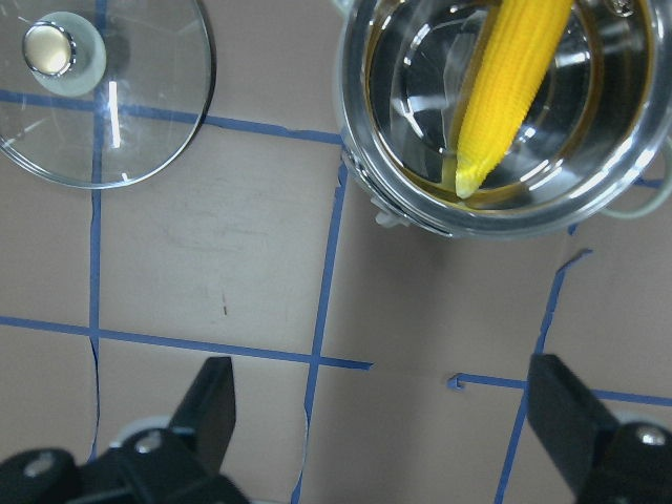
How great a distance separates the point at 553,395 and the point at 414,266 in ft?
1.250

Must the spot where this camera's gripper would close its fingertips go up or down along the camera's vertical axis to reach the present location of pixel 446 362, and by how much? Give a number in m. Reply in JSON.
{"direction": "down", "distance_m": 0.084}

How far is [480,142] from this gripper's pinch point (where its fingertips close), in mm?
280

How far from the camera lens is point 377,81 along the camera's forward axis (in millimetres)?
394

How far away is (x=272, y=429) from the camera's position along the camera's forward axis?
21.89 inches

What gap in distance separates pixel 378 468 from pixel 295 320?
206 millimetres

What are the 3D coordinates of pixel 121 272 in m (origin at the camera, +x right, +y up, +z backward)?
(-0.231, -0.023, -0.509)

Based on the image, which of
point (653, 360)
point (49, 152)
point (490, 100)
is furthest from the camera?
point (653, 360)

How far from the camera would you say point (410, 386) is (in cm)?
54.2

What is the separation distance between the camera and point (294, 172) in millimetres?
483

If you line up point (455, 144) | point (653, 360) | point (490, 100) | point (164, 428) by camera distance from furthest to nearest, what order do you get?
point (653, 360) → point (455, 144) → point (490, 100) → point (164, 428)

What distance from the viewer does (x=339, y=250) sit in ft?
1.650

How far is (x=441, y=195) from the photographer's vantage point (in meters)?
0.414

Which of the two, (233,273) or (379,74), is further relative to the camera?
(233,273)

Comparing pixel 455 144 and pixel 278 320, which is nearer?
pixel 455 144

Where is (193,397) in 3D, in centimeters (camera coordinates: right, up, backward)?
(-3.6, -3.6, -11.9)

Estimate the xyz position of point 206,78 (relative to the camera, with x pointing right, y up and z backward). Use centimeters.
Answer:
(-12.9, 16.1, -46.0)

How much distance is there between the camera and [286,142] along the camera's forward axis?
476 millimetres

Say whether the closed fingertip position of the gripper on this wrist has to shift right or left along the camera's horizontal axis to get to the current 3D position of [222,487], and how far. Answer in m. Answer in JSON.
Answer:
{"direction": "left", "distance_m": 0.031}

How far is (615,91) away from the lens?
370 millimetres

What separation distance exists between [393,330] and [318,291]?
9.0 cm

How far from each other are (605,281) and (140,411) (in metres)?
0.523

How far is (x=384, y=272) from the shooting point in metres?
0.509

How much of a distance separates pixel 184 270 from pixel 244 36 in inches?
9.33

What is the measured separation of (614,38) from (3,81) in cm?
53.1

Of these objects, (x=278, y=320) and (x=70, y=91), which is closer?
(x=70, y=91)

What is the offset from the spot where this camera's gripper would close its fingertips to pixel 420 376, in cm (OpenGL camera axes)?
(7.2, -10.0, -38.0)
